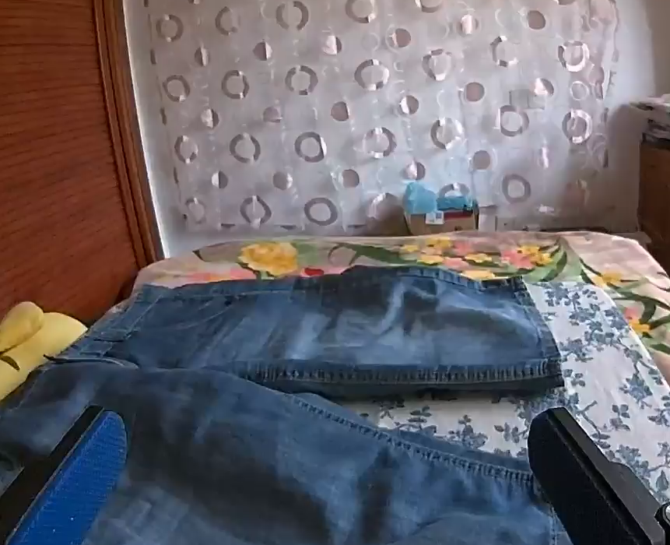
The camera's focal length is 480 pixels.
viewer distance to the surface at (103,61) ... 1.31 meters.
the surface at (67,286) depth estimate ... 1.20 meters.
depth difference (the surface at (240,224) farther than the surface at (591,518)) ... 2.15 meters.
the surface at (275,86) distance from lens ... 1.98 meters.
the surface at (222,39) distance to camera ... 1.94 meters.
